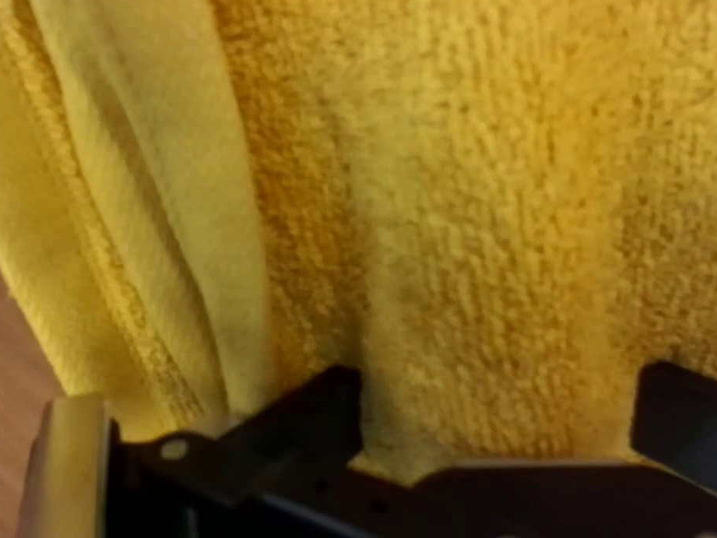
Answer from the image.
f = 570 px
Quick one: depth of the towel at (x=518, y=184)? No need to be exact.
=> The camera is 0.10 metres from the towel at (x=518, y=184).
From the camera's point of view, which is nearer: the surface at (x=627, y=516) or the surface at (x=707, y=177)?
=> The surface at (x=627, y=516) is closest.
At what distance from the camera does the surface at (x=493, y=525) appear? No need to be exact.
=> Looks like 0.07 metres.
Which sits in front relative to the camera, the surface at (x=598, y=474) or the surface at (x=170, y=127)?
=> The surface at (x=598, y=474) is closer.
Depth to the surface at (x=484, y=177), please. No need to be exact.
=> I'd say 0.10 metres.
distance from camera to the surface at (x=344, y=433)? No need to be exact.
=> I'd estimate 0.11 metres.
